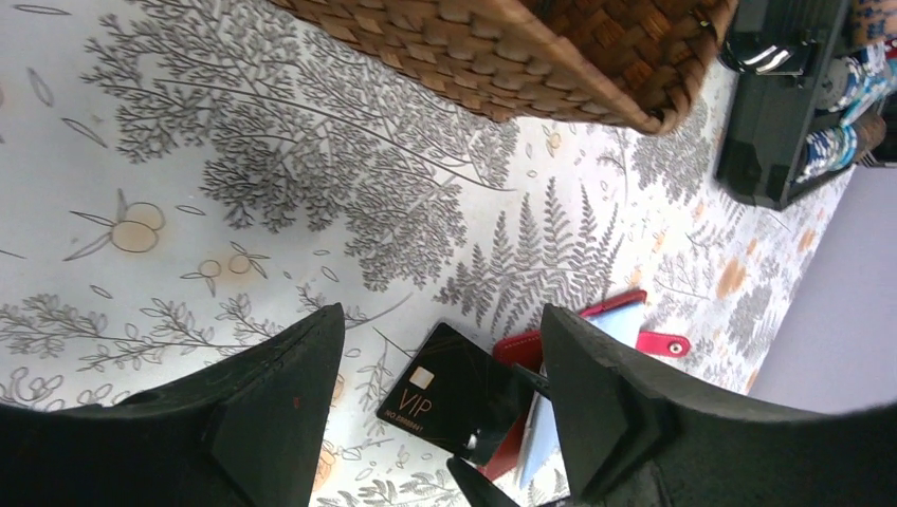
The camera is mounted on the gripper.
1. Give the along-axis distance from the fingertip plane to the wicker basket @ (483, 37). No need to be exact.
2 cm
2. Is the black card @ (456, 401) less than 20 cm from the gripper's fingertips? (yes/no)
yes
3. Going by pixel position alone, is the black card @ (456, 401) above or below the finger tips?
below
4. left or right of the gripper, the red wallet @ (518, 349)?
right
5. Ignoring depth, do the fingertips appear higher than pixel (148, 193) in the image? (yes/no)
no
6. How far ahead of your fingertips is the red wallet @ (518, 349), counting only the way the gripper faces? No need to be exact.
5 cm
